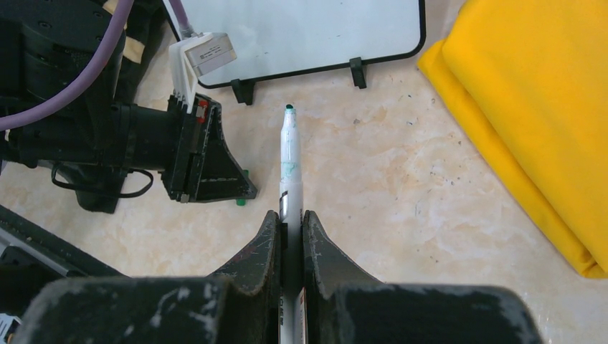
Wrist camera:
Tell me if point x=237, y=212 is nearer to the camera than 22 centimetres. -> no
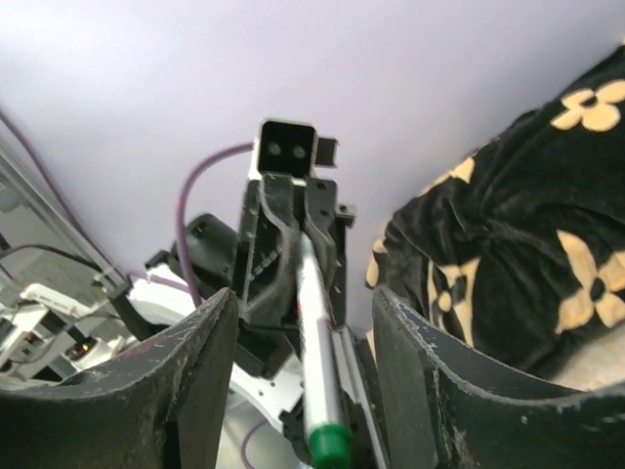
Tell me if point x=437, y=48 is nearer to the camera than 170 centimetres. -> yes
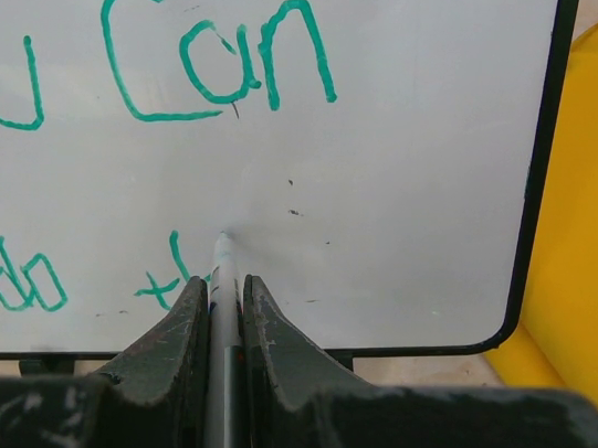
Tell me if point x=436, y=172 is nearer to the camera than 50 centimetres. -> yes
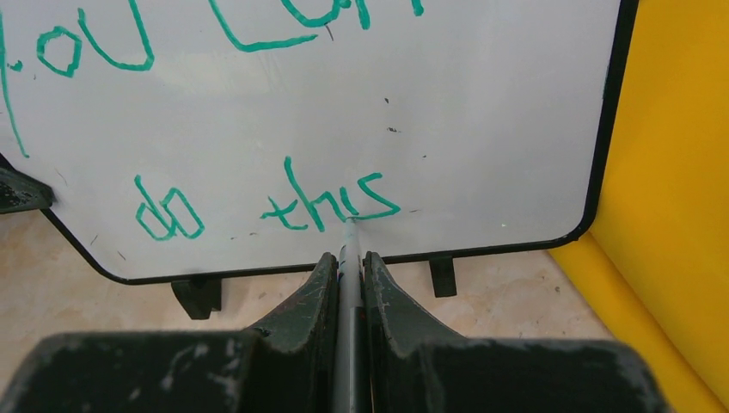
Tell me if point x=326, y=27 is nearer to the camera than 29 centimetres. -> yes
